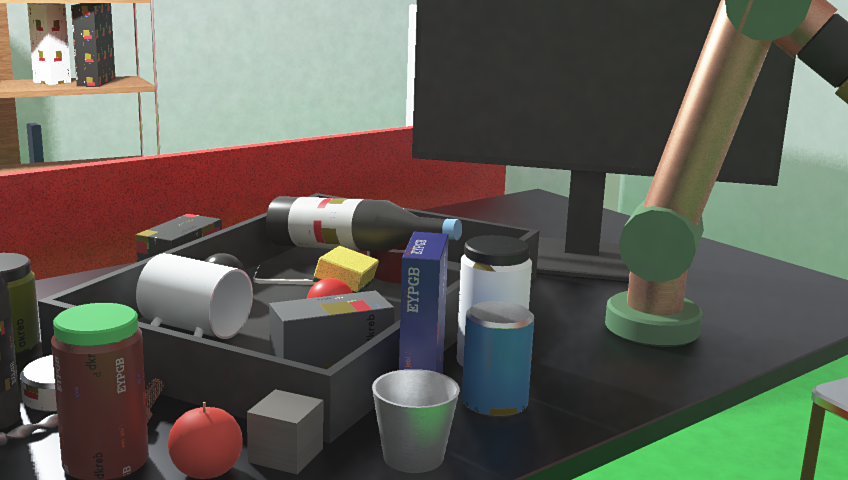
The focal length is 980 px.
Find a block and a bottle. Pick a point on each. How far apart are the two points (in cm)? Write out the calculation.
Block: pixel (285, 431), depth ≈ 92.6 cm
Bottle: pixel (349, 224), depth ≈ 140.9 cm
Difference in the image plane ≈ 20.5 cm
Depth difference = 140.9 - 92.6 = 48.3 cm
Distance = sqrt(difference in the image plane^2 + depth difference^2) = sqrt(20.5^2 + 48.3^2) = 52.5 cm
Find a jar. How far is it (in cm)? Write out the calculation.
Location: (100, 391)
Opposite edges: (56, 394), (144, 389)
Size in pixels = sqrt((144 - 56)^2 + (394 - 389)^2) = 88 px
Real size ≈ 7.7 cm
Depth = focal length * real size / size in pixels = 980 * 7.7 / 88 = 85.8 cm
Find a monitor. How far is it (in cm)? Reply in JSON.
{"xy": [579, 100], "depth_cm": 151.3}
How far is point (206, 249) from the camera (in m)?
1.391
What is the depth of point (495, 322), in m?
1.029
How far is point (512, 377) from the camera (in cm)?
104.4
